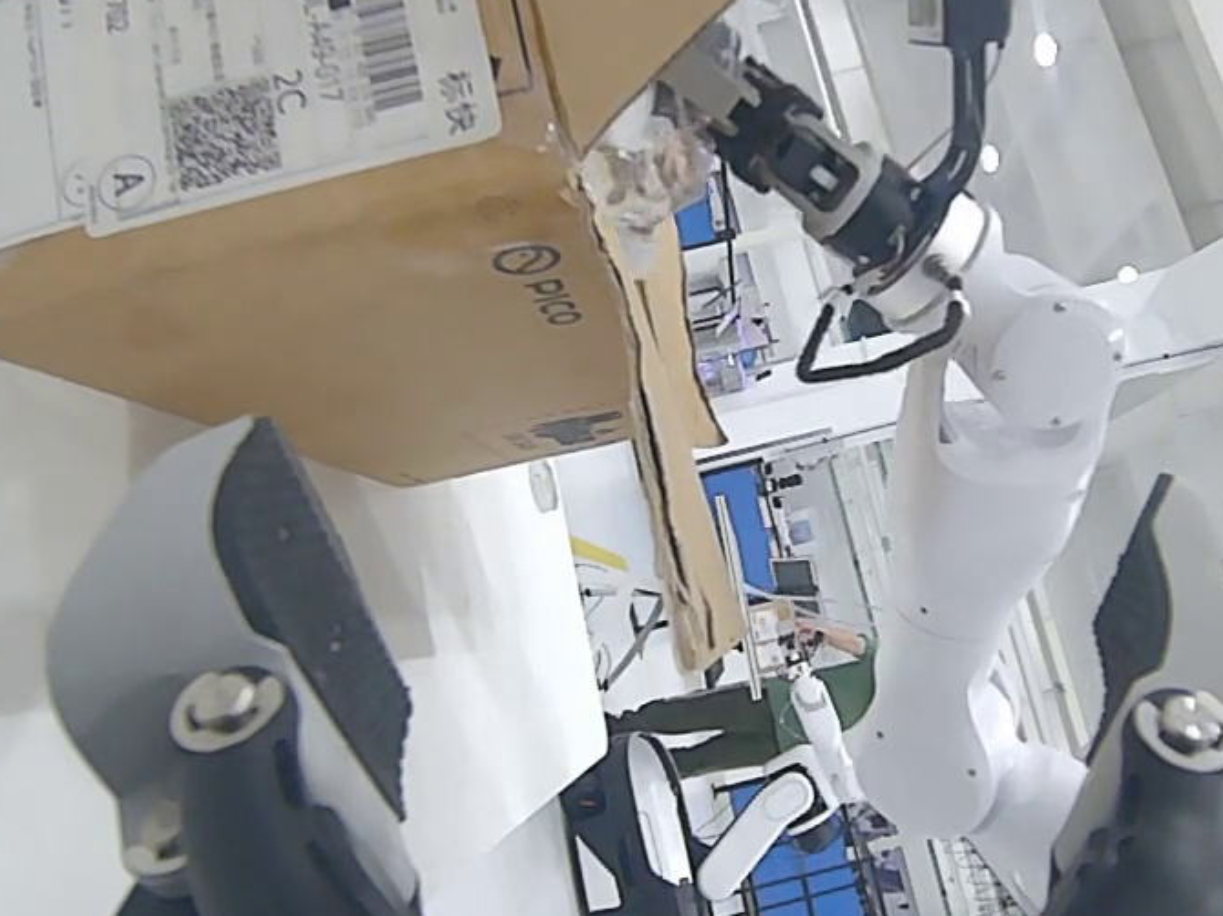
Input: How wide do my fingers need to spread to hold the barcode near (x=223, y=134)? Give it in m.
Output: 0.028
